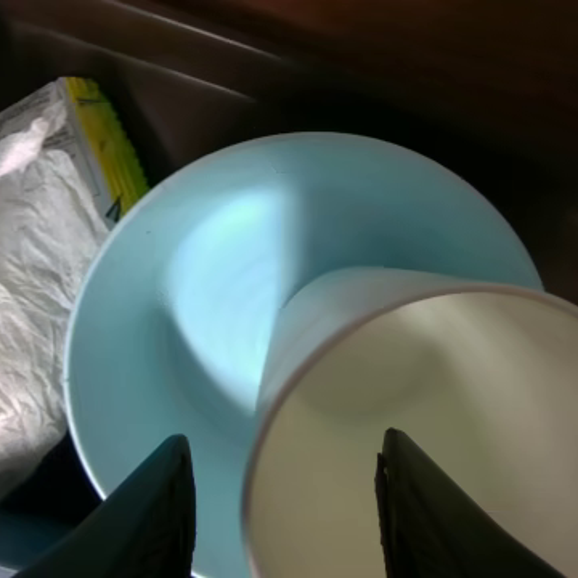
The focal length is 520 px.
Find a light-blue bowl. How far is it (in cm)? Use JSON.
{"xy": [154, 363], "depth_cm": 15.4}
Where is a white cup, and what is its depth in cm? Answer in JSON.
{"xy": [471, 363], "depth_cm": 14.7}
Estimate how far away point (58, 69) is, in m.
0.157
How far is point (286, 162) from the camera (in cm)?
12.6
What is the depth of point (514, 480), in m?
0.126
